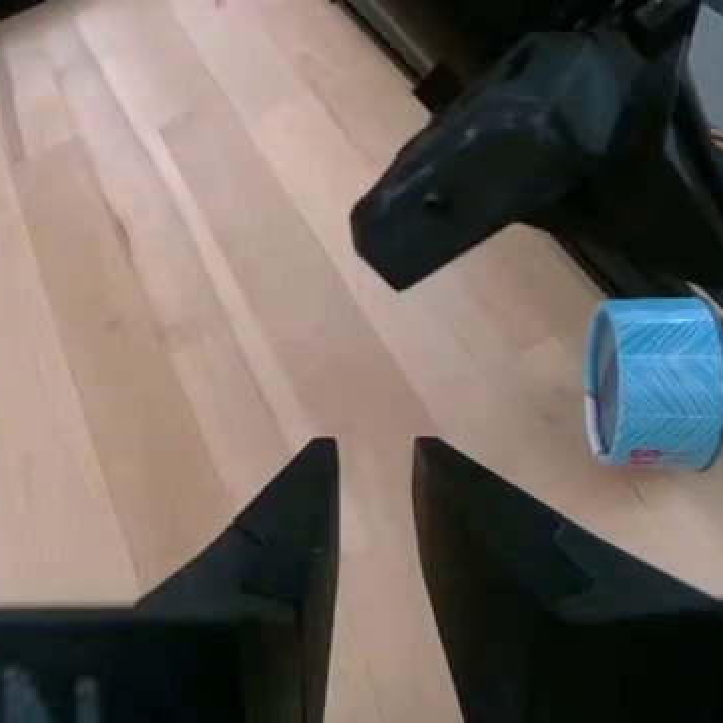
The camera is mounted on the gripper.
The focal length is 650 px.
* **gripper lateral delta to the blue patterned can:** Right: 10.0 cm.
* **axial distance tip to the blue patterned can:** 10.1 cm.
